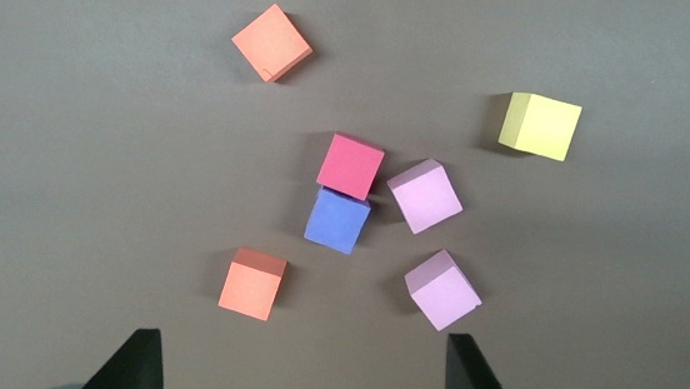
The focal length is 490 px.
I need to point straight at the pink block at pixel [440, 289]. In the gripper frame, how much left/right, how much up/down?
You'd move 135 mm to the right and 109 mm down.
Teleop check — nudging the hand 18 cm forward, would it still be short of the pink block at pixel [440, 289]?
Yes
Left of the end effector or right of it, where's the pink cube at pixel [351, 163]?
right
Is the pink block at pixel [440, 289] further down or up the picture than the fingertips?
In the picture, the pink block at pixel [440, 289] appears further up.
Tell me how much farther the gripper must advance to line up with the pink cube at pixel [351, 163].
Approximately 392 mm.
